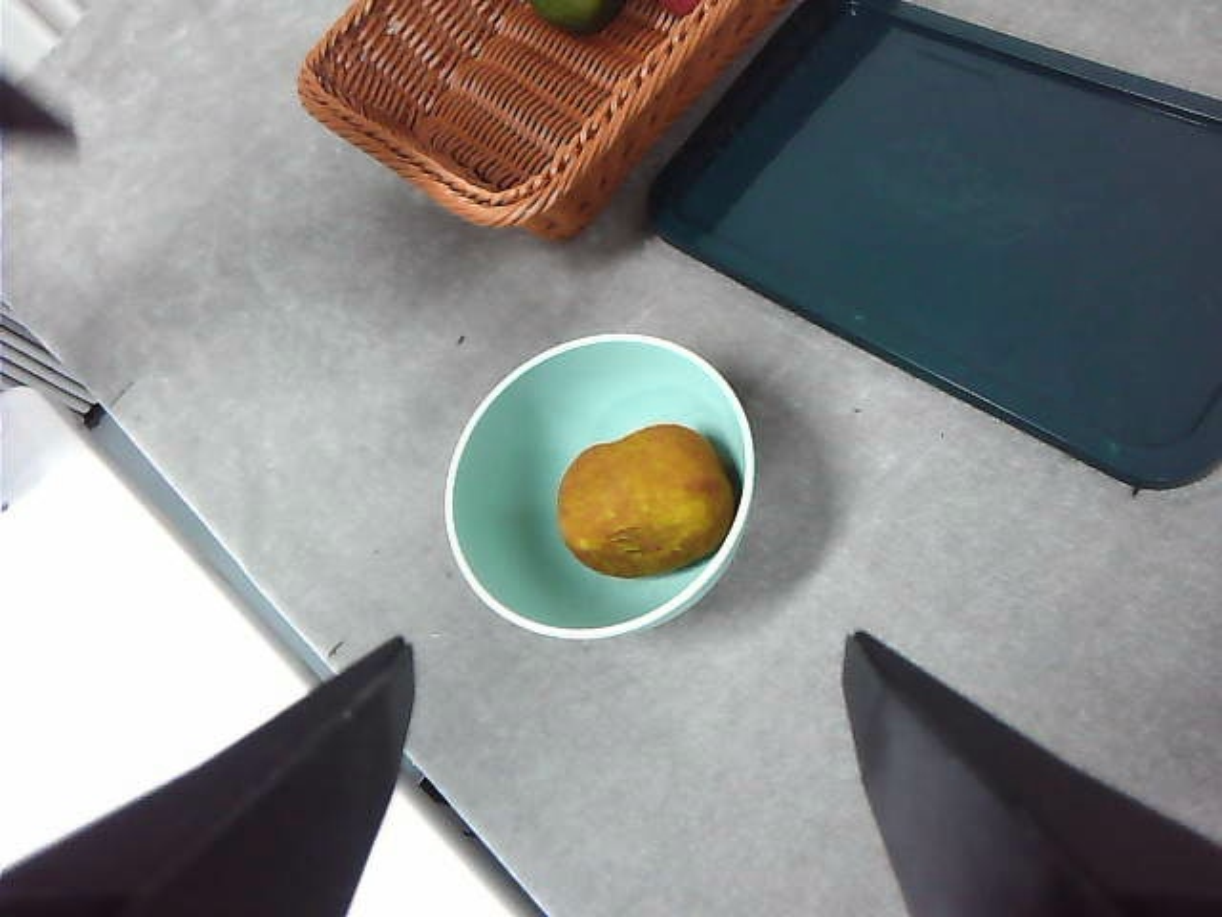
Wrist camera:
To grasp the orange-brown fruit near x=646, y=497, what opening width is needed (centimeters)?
Approx. 6.7 cm.
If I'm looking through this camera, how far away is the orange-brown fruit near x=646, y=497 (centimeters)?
Approx. 31.7 cm.
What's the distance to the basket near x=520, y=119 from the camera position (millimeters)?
Approx. 458 mm.
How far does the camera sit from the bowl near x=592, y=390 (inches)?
Approx. 14.4 in.
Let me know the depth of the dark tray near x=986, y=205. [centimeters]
Approx. 36.8 cm.
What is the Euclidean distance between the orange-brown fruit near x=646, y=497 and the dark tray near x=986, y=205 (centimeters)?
Approx. 19.7 cm.
